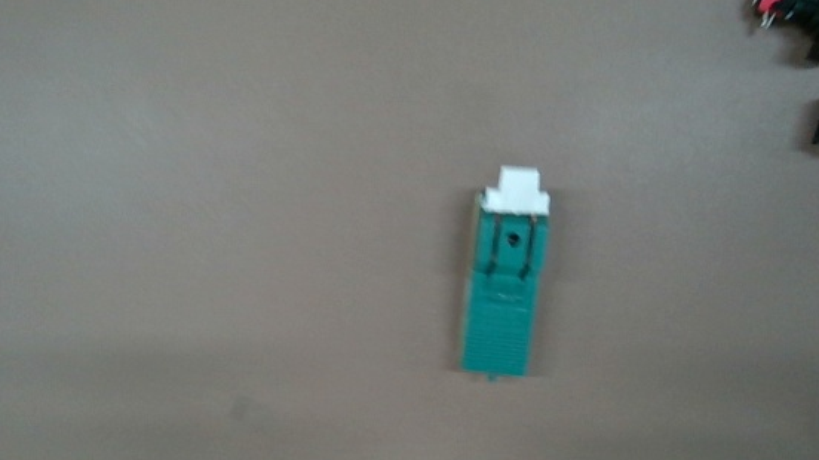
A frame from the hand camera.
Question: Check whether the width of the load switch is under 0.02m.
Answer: No

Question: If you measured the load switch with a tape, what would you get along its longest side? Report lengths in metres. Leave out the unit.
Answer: 0.138

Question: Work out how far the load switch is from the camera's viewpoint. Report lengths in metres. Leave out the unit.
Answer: 0.380

